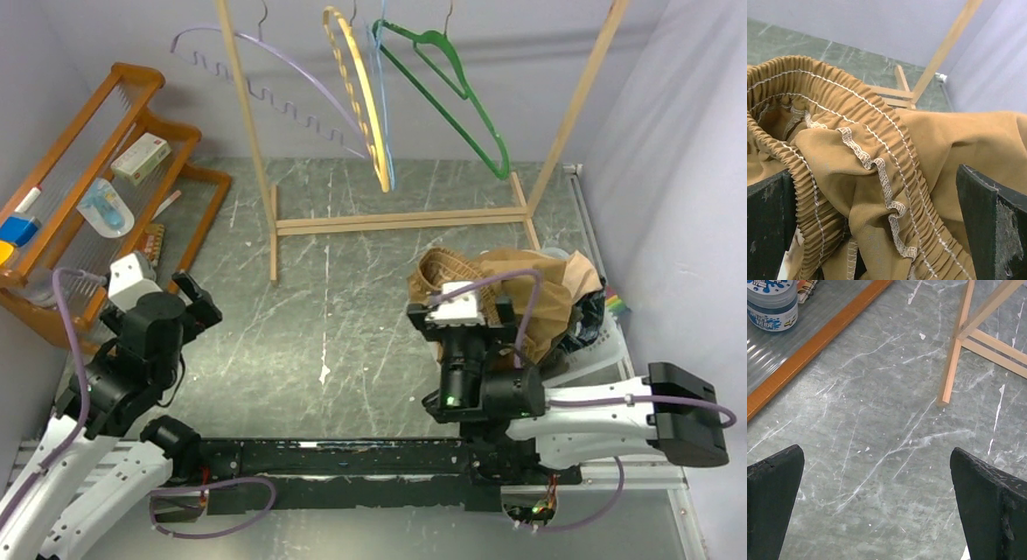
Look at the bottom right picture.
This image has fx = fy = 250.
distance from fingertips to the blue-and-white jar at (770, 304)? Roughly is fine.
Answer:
~24 cm
